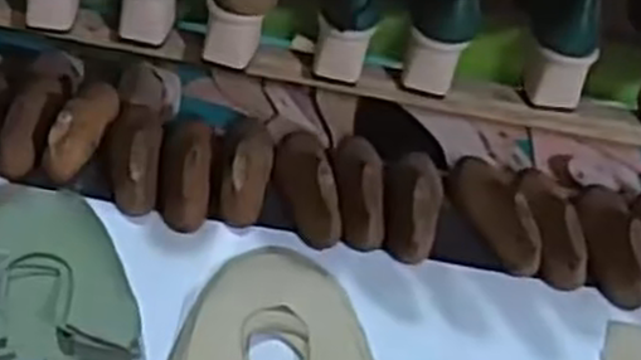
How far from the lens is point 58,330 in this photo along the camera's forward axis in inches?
30.31

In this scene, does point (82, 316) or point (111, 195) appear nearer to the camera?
point (82, 316)

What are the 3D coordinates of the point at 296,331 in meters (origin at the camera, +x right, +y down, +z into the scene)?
(-0.021, 0.128, 0.820)

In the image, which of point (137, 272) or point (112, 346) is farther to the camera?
point (137, 272)

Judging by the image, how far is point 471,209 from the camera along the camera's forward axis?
938mm

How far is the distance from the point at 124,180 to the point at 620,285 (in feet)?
1.520

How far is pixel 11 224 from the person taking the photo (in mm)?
822

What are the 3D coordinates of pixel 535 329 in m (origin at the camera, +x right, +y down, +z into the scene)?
(0.188, 0.131, 0.887)

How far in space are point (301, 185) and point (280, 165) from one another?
4.4 cm

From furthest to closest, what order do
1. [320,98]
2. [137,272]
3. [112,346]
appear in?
1. [320,98]
2. [137,272]
3. [112,346]

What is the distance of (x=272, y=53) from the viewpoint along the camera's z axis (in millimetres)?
924

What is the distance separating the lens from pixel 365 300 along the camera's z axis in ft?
2.840

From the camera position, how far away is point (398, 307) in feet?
2.849

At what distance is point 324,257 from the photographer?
2.937 feet

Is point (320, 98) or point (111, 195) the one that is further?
point (320, 98)

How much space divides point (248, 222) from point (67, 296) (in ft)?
0.599

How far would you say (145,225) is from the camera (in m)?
0.903

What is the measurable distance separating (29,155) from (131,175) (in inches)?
4.51

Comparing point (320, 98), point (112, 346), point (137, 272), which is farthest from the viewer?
point (320, 98)

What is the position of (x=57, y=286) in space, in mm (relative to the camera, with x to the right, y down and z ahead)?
(-224, 91, 795)

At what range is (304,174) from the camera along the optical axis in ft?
2.990

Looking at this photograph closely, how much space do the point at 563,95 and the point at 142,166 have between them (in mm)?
396

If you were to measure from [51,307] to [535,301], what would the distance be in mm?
438
